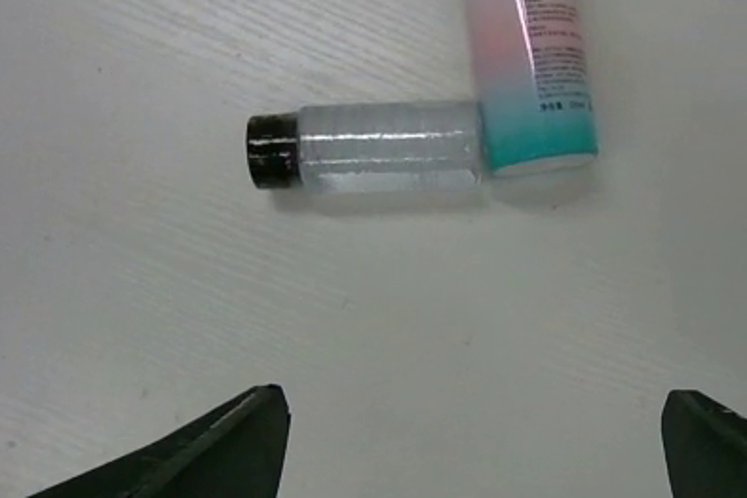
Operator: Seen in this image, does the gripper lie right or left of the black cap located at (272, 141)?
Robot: right
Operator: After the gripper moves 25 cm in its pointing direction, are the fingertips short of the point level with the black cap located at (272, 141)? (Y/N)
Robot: N
